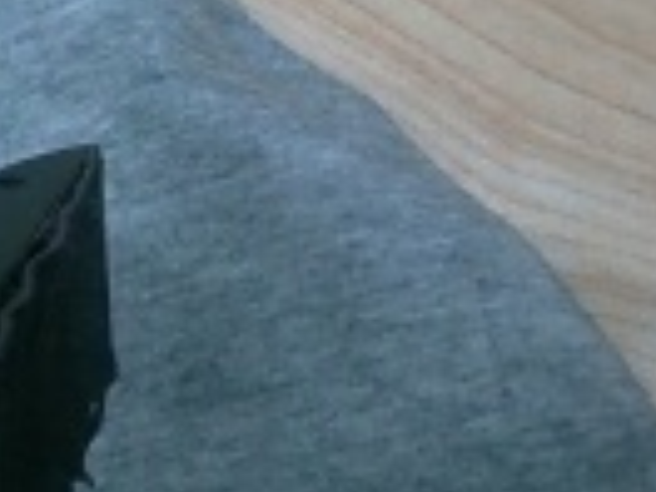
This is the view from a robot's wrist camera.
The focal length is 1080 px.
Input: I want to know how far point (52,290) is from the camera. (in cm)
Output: ~8.1 cm
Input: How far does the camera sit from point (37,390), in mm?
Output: ~79 mm
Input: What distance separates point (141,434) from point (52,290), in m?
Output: ~0.040 m
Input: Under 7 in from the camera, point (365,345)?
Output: yes
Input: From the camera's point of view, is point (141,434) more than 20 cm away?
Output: no
